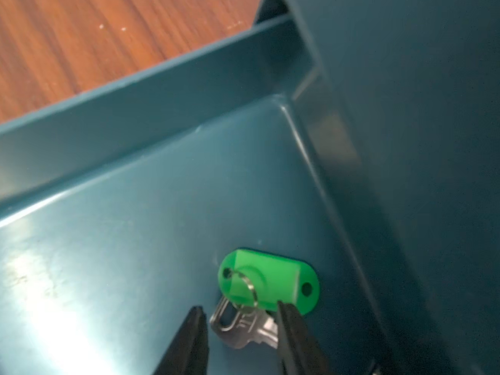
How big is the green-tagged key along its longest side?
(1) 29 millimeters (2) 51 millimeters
(2) 51 millimeters
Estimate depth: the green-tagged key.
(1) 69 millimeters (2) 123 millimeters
(2) 123 millimeters
